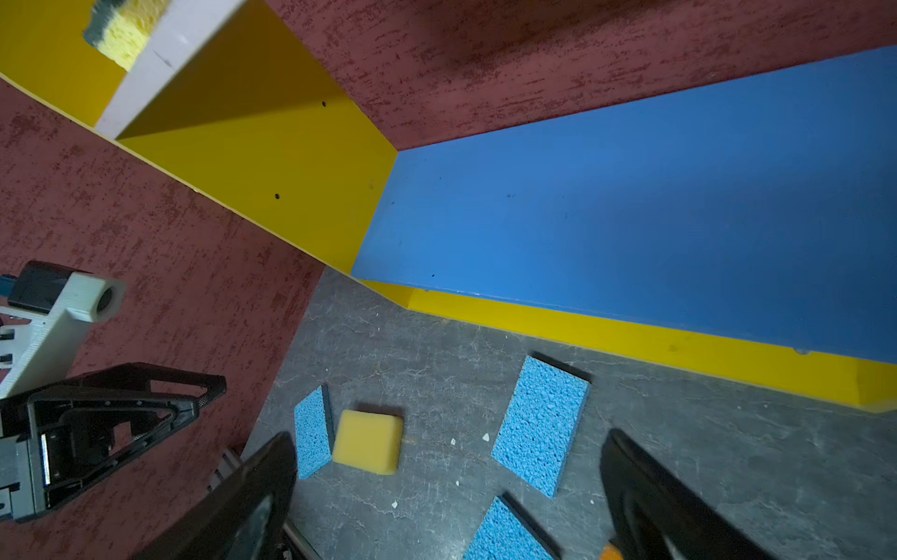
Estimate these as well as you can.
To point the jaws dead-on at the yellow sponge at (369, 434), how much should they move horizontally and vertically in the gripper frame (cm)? left: 10.4 / down: 31.8
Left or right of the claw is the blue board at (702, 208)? right
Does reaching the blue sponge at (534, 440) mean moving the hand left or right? right
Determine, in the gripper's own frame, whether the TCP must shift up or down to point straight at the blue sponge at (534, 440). down
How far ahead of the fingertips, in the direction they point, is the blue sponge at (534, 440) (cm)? 17.2
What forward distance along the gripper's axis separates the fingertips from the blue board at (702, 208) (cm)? 16.3
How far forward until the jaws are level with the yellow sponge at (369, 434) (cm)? 25.2
